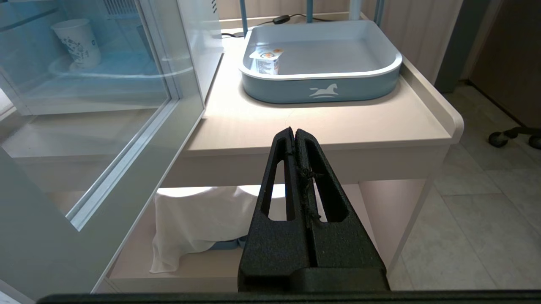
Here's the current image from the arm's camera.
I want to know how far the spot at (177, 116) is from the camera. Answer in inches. approximately 17.5 in
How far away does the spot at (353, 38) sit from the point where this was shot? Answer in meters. approximately 0.787 m
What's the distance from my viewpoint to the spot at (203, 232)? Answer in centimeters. approximately 79.1 cm
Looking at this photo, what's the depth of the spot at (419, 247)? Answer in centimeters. approximately 125.5 cm
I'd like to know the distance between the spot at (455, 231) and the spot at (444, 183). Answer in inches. approximately 11.5 in
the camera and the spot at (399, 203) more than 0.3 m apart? yes
